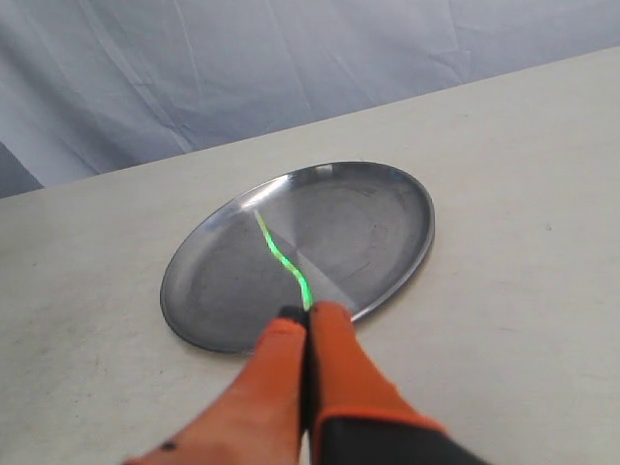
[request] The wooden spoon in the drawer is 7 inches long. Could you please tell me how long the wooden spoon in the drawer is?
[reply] 7 inches
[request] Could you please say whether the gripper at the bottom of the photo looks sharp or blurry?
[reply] It looks blurry.
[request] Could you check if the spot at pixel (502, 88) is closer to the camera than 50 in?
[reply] Yes
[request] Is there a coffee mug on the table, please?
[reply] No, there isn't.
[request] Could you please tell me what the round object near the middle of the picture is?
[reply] A grey metal tray or plate
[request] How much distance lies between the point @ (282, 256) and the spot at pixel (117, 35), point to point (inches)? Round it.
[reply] 22 in
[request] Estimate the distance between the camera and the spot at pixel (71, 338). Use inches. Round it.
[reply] 19 in
